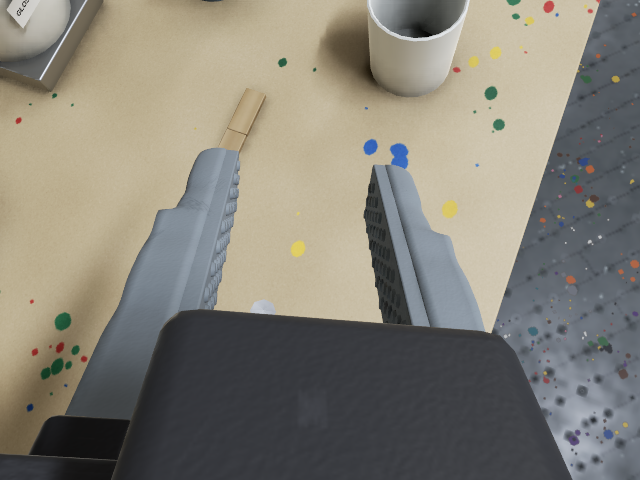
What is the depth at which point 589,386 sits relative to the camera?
3.986 feet

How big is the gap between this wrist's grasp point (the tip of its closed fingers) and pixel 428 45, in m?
0.280

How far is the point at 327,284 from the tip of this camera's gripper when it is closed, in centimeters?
27.7

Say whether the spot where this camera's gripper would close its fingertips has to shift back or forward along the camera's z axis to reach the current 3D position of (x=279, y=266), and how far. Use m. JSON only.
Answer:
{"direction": "forward", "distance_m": 0.280}

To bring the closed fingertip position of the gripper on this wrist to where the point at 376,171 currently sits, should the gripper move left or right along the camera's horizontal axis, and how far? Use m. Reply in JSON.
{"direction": "right", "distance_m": 0.020}

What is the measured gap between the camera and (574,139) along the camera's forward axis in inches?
53.97

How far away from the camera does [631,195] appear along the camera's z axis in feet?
4.339

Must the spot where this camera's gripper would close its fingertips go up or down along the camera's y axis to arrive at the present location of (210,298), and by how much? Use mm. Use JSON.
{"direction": "down", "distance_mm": 28}

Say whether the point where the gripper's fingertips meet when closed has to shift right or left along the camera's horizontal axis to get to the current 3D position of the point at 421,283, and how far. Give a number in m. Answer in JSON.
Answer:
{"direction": "right", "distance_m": 0.024}

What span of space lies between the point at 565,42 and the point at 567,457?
96.8cm

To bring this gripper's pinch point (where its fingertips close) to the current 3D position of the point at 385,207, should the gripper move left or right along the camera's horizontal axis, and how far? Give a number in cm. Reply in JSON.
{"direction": "right", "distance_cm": 2.1}

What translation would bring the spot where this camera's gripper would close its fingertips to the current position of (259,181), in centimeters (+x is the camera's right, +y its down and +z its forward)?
(-4.4, -3.1, 30.1)

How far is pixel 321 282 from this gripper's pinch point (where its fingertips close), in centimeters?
27.8

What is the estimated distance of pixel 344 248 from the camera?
44.7cm

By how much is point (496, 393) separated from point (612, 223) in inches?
55.76

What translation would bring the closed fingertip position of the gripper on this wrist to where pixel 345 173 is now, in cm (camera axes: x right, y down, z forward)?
(2.5, -3.7, 29.7)

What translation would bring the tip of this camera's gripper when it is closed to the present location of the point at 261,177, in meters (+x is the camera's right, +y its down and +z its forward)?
(-0.042, -0.034, 0.302)

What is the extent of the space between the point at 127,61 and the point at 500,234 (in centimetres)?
34.7

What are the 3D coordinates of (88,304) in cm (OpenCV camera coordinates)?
(-17.8, 5.0, 45.1)

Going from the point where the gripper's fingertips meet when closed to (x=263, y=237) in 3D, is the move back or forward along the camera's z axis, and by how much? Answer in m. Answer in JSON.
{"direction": "forward", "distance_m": 0.287}
